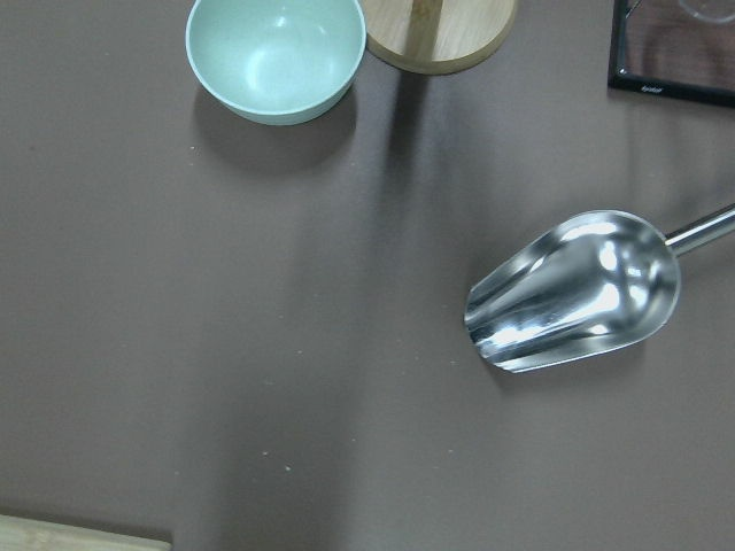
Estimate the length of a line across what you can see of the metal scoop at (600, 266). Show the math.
Actual size ≈ 9.7 cm
Edges: (586, 212), (621, 347)
Apparent size = √((621 − 586)² + (347 − 212)²) = 139 px
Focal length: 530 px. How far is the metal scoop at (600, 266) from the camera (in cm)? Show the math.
Depth = focal length × actual size / apparent size = 530 × 9.7 / 139 = 37.0 cm
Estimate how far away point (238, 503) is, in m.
0.38
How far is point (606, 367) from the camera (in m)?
0.40
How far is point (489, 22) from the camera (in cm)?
45.3
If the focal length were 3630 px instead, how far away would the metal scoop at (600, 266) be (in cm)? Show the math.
Depth = focal length × actual size / apparent size = 3630 × 9.7 / 139 = 253.3 cm
